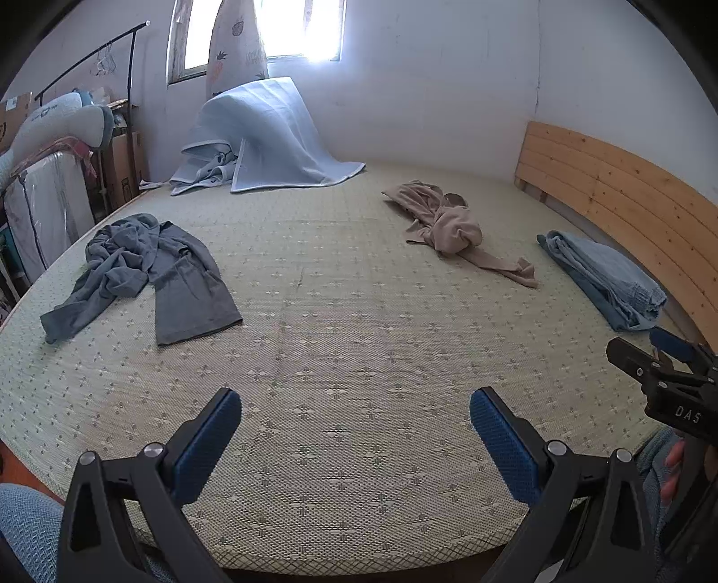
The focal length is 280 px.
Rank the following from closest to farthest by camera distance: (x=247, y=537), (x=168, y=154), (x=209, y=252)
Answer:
1. (x=247, y=537)
2. (x=209, y=252)
3. (x=168, y=154)

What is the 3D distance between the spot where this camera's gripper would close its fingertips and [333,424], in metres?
0.136

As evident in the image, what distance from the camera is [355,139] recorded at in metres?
1.209

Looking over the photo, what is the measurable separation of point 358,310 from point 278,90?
3.584 ft

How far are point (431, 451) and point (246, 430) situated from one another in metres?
0.174

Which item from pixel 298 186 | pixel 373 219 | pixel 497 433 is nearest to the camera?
pixel 497 433

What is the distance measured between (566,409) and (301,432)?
31.4 cm

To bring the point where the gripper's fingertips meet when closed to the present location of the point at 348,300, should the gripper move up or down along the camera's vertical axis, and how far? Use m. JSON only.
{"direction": "up", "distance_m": 0.049}

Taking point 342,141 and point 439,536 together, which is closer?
point 439,536

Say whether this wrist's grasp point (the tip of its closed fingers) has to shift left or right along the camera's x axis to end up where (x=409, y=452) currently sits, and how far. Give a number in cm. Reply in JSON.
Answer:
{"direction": "right", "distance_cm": 5.0}

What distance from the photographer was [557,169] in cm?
98.5

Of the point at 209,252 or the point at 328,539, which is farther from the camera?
the point at 209,252

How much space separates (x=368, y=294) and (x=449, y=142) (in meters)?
1.306

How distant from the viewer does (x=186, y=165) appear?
88.9cm

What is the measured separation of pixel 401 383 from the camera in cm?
28.5

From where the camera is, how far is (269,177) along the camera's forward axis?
0.842 meters

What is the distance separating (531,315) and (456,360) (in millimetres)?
194

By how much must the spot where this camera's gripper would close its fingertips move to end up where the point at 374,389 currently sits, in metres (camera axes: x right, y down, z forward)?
(0.021, 0.046, 0.147)

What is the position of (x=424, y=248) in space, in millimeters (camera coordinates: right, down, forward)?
(138, -125, 529)

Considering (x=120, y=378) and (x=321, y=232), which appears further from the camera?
(x=321, y=232)

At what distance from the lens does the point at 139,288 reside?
1.199 feet

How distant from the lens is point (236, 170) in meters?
0.852

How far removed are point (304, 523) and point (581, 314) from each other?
56.1 cm

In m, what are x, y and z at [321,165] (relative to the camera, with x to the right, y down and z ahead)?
(-0.125, -0.557, 0.953)

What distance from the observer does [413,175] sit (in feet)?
3.567

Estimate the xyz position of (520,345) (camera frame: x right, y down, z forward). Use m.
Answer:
(0.233, 0.048, 0.337)

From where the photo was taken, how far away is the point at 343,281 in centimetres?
41.9
